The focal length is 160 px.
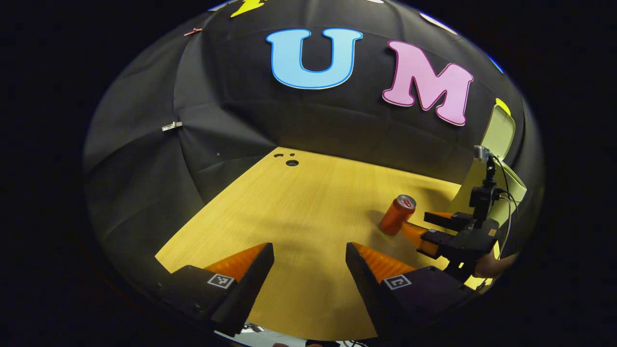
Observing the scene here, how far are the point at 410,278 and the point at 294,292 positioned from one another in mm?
241

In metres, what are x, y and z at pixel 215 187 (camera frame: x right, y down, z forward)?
(-0.487, 0.051, 0.702)

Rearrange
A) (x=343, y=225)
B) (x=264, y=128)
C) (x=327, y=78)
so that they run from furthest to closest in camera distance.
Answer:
(x=264, y=128) → (x=327, y=78) → (x=343, y=225)

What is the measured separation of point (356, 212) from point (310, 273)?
238 mm

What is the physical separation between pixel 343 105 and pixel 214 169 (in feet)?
2.179

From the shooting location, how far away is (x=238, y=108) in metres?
0.564

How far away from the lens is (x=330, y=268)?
0.264 m

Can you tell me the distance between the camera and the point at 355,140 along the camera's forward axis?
0.578 meters

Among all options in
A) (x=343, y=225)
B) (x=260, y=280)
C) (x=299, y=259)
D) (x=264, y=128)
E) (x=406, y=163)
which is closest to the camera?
(x=260, y=280)

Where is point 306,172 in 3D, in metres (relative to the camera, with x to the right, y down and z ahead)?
(-0.008, -0.028, 0.591)

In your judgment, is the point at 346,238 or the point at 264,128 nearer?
the point at 346,238

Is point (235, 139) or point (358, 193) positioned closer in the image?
point (358, 193)

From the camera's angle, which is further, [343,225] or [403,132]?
[403,132]

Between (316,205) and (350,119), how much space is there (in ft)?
1.207

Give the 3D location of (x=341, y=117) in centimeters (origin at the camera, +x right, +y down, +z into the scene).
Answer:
(11.9, -25.6, 51.9)

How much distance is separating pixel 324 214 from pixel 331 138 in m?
0.360

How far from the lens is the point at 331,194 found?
48.2cm

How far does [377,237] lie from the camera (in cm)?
33.8

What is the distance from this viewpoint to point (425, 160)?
516 millimetres

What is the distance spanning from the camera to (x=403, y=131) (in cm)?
47.6

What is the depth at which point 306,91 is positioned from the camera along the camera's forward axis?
47.0 centimetres

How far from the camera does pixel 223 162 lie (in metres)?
0.678

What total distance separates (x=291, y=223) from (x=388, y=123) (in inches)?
19.52
